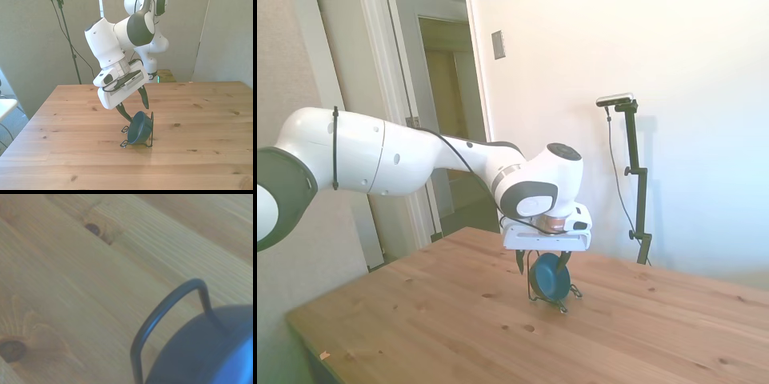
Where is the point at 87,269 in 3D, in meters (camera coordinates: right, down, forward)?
(-0.035, -0.018, 0.307)

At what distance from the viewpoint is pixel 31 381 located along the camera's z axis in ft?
0.884

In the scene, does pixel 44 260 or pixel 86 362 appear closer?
pixel 86 362

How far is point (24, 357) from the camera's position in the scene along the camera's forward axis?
0.281 meters

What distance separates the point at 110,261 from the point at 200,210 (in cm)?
9.6

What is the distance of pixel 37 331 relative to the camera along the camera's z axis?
0.289 m

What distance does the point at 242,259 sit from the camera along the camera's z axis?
284 millimetres

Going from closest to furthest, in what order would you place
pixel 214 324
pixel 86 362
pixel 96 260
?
pixel 214 324 < pixel 86 362 < pixel 96 260

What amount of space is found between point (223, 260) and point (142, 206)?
9.8 cm

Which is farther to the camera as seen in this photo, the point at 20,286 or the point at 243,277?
the point at 20,286

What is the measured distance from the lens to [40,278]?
31.3cm

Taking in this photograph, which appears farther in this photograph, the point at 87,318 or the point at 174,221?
the point at 174,221

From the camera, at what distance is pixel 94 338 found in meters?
0.276

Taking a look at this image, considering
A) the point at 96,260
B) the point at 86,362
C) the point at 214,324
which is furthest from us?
the point at 96,260

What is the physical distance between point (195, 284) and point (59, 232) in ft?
0.712

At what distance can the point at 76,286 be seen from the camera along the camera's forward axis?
0.302 m

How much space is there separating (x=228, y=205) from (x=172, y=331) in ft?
0.432

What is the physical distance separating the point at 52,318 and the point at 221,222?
0.174m

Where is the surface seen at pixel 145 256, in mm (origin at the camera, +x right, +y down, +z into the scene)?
(18, -30, 302)

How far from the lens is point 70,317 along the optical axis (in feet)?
0.949

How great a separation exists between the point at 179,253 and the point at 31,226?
0.505 ft

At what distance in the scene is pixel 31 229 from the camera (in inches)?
13.40

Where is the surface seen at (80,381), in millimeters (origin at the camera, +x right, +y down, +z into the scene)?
(-36, 74, 263)
